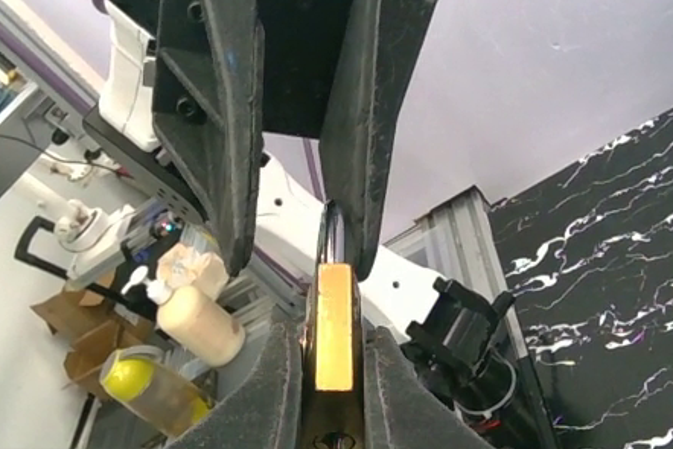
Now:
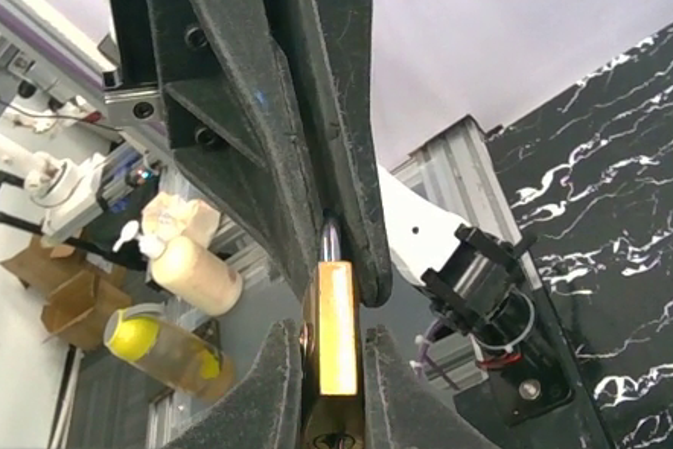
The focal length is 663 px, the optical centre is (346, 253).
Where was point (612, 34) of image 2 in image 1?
[615, 115]
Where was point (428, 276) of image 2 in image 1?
[412, 328]
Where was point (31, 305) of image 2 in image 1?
[55, 350]
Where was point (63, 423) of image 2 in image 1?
out of view
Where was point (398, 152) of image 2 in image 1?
[405, 219]
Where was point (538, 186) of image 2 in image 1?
[532, 257]
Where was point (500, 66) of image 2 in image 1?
[505, 140]
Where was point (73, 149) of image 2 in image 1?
[106, 200]
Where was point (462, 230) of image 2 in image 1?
[439, 282]
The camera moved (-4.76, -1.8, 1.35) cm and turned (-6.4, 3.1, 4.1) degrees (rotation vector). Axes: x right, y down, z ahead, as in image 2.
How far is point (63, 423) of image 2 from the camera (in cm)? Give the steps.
Same point in image 1: out of view, so can't triangulate
Depth by eye ≈ 247.3 cm
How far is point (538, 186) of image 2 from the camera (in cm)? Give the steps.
Same point in image 1: (532, 257)
Lens distortion: small
Corrected for the turn = (532, 257) rotated by (6.4, -3.1, -4.1) degrees = (492, 171)
Parallax in x = 492 - 538 = -46 px
Pixels from centre = 492 - 346 = 146 px
Depth = (focal length · move right - pixels from centre · move ahead) / parallax = (663 · (-4.76) - 146 · 1.35) / (-46) = (-3155.88 - 197.1) / (-46) = -3352.98 / (-46) = 72.9 cm
